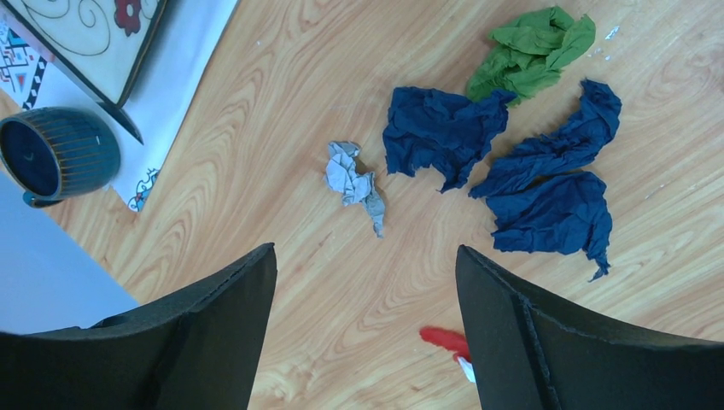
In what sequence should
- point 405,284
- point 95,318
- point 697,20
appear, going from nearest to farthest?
point 697,20 → point 405,284 → point 95,318

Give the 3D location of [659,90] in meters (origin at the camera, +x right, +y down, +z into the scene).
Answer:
(0.172, -0.070, 0.216)

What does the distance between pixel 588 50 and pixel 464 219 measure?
13.5cm

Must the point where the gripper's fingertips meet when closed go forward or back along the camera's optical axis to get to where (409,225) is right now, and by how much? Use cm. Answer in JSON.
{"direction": "forward", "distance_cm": 15.0}

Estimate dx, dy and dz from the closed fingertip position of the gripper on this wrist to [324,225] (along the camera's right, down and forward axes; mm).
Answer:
(-38, -2, 178)

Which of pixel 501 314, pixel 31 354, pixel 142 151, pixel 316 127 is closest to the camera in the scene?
pixel 31 354

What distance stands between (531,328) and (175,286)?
0.434 m

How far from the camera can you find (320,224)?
1.073 ft

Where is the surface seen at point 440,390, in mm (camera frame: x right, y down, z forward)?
(67, 172, 346)

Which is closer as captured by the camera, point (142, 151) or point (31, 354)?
point (31, 354)

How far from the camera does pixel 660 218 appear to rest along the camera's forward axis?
238 mm

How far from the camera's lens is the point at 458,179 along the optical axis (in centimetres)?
26.2

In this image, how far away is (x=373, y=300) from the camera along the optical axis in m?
0.336

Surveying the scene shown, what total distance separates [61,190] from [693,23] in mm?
484

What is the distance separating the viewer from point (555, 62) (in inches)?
8.08

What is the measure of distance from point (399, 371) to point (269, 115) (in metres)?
0.265

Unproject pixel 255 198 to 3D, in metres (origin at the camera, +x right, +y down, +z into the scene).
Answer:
(-0.104, -0.009, 0.341)

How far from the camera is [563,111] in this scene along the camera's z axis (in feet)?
0.774

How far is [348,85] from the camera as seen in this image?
277 mm

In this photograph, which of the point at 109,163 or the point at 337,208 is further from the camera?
the point at 109,163

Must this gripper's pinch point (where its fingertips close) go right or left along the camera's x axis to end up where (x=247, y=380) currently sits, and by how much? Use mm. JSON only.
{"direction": "left", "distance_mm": 36}

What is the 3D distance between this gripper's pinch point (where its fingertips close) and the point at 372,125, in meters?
0.155

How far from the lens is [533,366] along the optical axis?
0.079 meters

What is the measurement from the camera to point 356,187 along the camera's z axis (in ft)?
0.933

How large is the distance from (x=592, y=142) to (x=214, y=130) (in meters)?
0.296

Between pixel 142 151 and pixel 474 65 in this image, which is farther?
pixel 142 151

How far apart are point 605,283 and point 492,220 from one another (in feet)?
0.299
